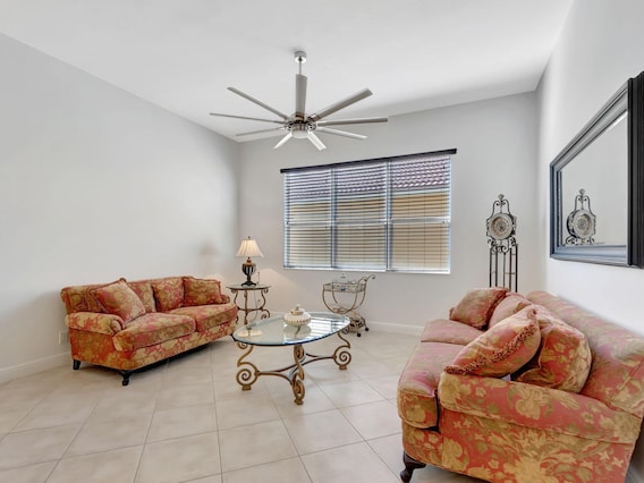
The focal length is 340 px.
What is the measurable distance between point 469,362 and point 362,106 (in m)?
3.47

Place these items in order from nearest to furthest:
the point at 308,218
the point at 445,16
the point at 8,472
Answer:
the point at 8,472 → the point at 445,16 → the point at 308,218

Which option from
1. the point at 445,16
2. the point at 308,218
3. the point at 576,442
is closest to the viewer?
the point at 576,442

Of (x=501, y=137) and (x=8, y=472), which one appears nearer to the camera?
(x=8, y=472)

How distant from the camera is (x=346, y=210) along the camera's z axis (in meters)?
4.97

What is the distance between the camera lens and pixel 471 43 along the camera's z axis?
2.97 metres

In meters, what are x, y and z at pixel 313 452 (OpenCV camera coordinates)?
(-0.05, 1.22, 1.97)

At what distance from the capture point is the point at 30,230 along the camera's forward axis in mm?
3046

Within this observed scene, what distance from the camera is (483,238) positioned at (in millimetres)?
4138

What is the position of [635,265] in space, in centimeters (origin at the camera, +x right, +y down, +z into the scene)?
(141, 11, 157)

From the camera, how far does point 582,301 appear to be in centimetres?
236

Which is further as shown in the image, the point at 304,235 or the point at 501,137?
the point at 304,235

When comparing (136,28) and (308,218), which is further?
(308,218)

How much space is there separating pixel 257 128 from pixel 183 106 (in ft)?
3.63

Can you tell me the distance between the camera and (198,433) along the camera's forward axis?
215 centimetres

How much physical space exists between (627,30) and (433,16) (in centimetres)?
129

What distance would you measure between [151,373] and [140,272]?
1.34m

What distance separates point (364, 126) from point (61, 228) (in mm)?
3724

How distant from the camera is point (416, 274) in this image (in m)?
4.46

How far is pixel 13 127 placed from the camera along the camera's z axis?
2.94 m

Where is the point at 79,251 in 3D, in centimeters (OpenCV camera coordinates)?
(-246, 10, 342)

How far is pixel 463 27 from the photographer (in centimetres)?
276

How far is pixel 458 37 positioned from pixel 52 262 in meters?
4.19
